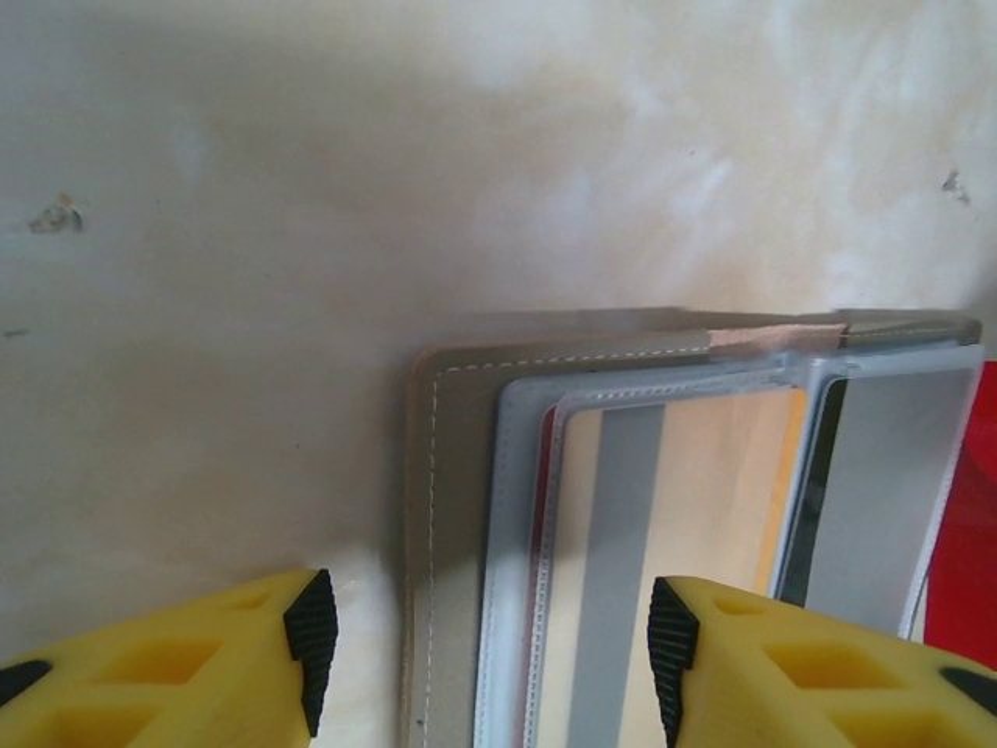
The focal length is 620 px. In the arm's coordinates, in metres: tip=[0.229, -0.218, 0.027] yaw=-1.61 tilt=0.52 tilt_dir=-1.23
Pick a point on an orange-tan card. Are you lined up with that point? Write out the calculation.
Orange-tan card: pixel (701, 499)
Where the gripper would land: (466, 571)
Offset right in the picture ~ 0.048 m
Offset up in the picture ~ 0.005 m
Picture right, in the arm's axes = (cos(yaw), sin(yaw)) = (cos(-1.61), sin(-1.61)) = (-0.039, -0.999)
Picture up, in the arm's axes = (-sin(yaw), cos(yaw)) = (0.999, -0.039)
Move = offset right * picture right + offset up * picture up = 0.048 * (-0.039, -0.999) + 0.005 * (0.999, -0.039) = (0.003, -0.048) m
Goal = tip + move = (0.229, -0.218) + (0.003, -0.048) = (0.232, -0.266) m
Length of the move = sqrt(0.003**2 + (-0.048)**2) = 0.048 m
Lined up (within 0.02 m)? 0.048 >= 0.02, so no
